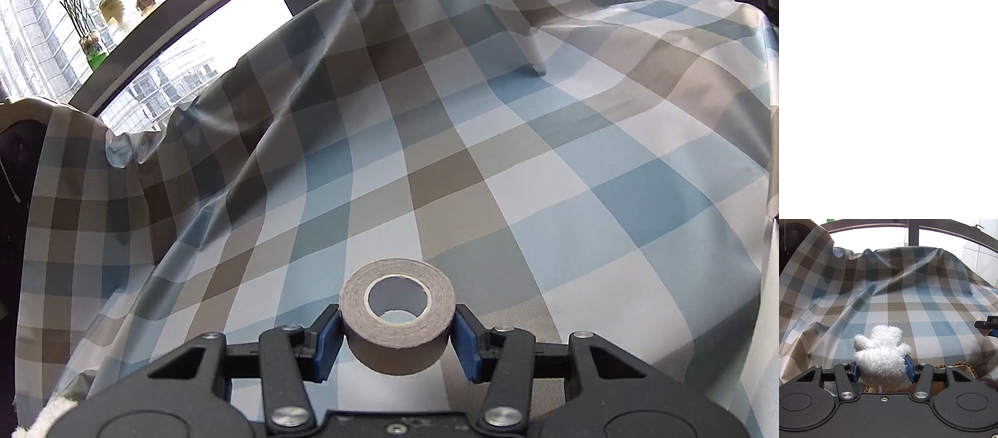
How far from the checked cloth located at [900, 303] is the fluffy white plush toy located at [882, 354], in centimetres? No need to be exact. 35
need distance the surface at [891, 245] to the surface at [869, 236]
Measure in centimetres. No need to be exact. 17
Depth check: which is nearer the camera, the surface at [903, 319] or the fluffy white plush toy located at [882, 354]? fluffy white plush toy located at [882, 354]
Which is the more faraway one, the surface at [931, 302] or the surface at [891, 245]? surface at [891, 245]
